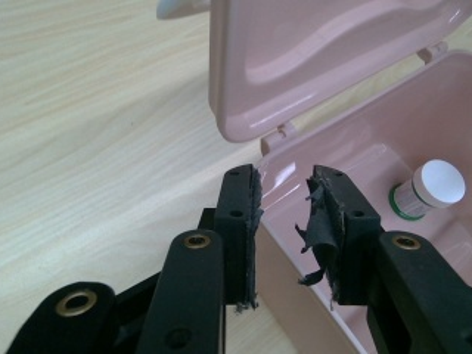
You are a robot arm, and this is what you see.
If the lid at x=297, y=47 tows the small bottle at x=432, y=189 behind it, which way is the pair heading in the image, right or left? left
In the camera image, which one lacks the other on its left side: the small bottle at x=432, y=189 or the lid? the lid
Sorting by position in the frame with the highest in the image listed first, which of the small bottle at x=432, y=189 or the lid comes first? the lid
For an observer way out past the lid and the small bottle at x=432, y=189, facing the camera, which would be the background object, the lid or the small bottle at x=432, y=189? the lid
